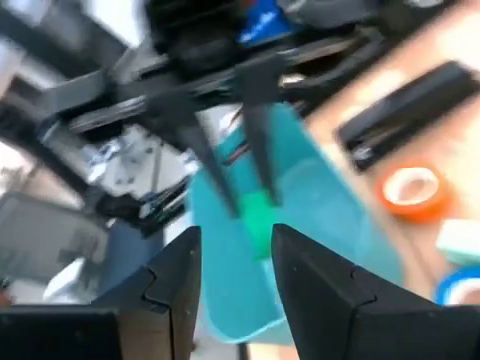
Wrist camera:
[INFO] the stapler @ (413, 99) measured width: 54 millimetres
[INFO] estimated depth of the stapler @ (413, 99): 343 millimetres
